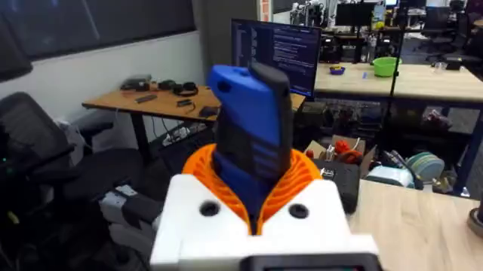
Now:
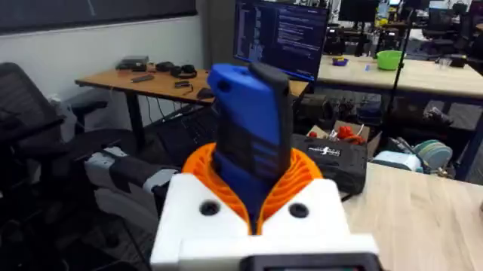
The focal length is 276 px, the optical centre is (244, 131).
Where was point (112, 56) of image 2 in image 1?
[115, 77]
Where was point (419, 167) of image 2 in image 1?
[411, 182]
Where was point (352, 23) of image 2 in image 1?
[349, 27]
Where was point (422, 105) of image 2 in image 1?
[420, 110]
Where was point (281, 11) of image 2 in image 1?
[276, 31]
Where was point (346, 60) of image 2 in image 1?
[343, 69]
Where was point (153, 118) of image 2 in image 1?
[158, 133]
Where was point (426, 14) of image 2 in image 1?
[424, 13]
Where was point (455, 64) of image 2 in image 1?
[451, 67]
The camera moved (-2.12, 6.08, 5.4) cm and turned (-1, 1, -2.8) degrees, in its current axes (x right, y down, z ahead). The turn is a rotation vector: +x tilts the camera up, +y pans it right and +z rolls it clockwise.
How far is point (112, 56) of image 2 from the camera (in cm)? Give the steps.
In image 1: (115, 77)
Lens distortion: small
With the camera's turn undone = (115, 77) rotated by (1, -1, 2.8) degrees = (112, 65)
Parallax in y = 65 - 56 = 9 px, too small to triangulate
Estimated depth ≈ 237.8 cm
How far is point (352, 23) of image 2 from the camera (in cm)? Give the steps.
In image 1: (349, 27)
Lens distortion: small
With the camera's turn undone = (349, 27) rotated by (1, -1, 2.8) degrees = (349, 27)
Parallax in y = 27 - 23 = 4 px, too small to triangulate
Estimated depth ≈ 475.0 cm
